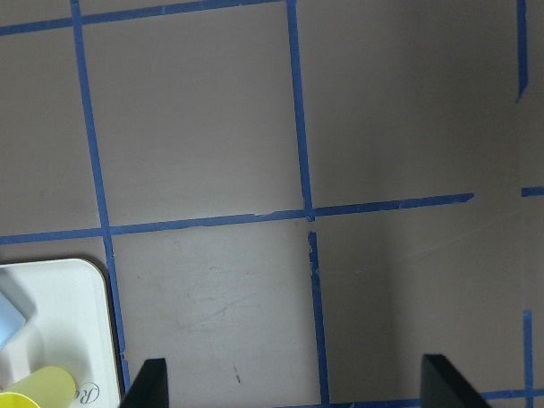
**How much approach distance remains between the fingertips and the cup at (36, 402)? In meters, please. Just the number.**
0.254

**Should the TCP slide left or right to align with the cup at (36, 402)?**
left

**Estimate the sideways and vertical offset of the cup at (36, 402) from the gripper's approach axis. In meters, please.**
left by 0.249, down by 0.168

